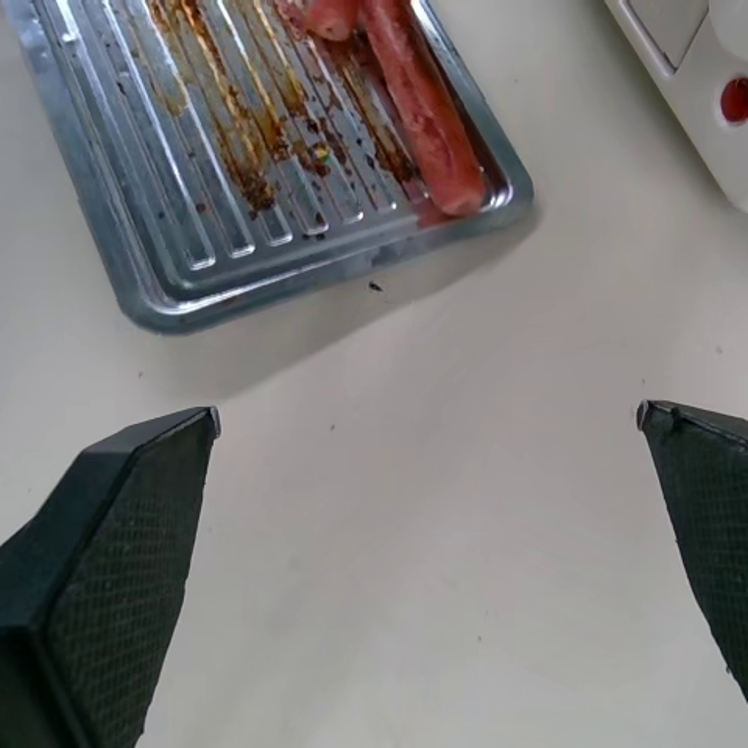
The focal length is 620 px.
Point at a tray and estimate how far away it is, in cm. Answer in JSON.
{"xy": [214, 187], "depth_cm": 21.0}
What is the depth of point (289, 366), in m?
0.213
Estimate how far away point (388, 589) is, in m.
0.183
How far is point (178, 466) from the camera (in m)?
0.086
